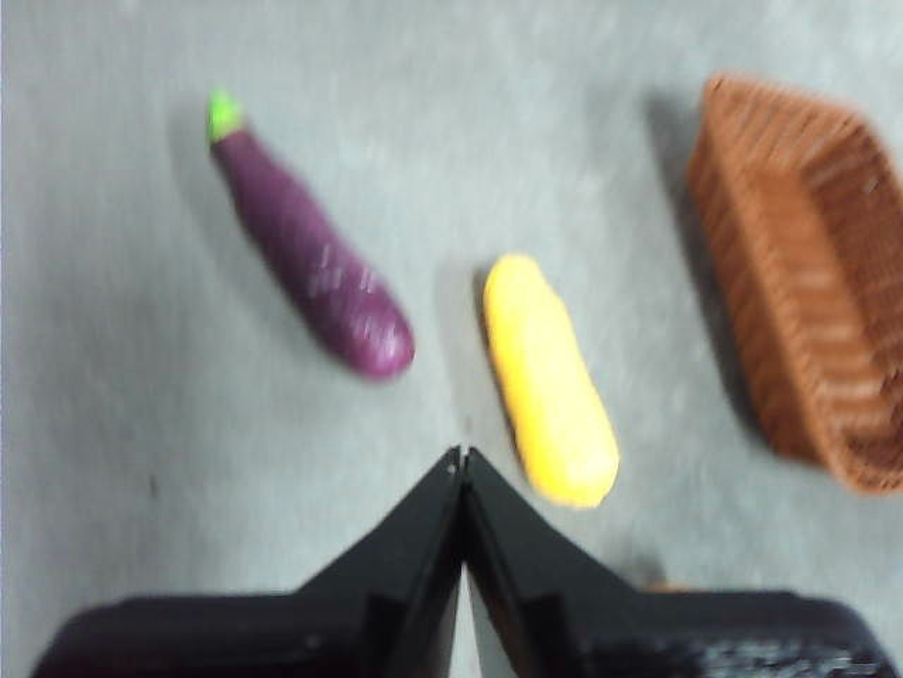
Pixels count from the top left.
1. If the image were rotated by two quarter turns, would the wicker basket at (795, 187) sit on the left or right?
left
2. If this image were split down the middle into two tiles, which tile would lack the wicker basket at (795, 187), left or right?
left
